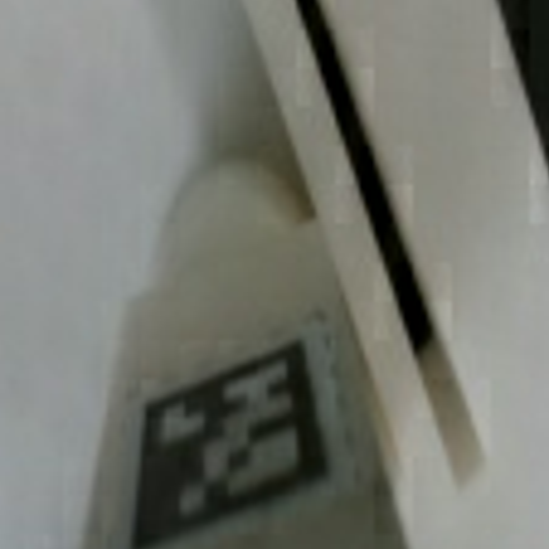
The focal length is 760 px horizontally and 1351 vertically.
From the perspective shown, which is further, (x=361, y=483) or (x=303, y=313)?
(x=303, y=313)

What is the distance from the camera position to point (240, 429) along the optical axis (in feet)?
0.27

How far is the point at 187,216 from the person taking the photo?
0.13 meters

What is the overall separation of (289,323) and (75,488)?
2.61 inches

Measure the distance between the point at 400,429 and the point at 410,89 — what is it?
30 mm

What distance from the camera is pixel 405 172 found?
113 mm

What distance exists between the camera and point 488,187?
0.11 metres

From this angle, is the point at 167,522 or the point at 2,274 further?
the point at 2,274

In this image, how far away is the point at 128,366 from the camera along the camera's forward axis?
9.7 cm

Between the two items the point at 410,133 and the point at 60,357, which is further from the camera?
the point at 60,357

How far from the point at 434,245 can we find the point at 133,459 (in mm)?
53

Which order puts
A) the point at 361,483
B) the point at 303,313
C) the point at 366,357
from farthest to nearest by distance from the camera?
1. the point at 366,357
2. the point at 303,313
3. the point at 361,483

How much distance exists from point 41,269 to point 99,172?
0.049ft

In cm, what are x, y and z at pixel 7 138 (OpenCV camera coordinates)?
(-4.7, -1.3, 13.1)

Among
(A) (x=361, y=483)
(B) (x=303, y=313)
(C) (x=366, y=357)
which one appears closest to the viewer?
(A) (x=361, y=483)

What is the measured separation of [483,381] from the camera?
0.396ft

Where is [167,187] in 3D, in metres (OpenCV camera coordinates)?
(-0.019, -0.009, 0.135)

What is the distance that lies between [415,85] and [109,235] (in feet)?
0.19

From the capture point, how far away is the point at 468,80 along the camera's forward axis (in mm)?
111

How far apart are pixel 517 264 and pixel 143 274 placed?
2.48 inches

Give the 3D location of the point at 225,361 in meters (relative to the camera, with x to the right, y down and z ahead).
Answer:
(-0.006, 0.006, 0.091)

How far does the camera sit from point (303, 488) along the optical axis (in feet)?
0.24

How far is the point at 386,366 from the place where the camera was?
0.12 m
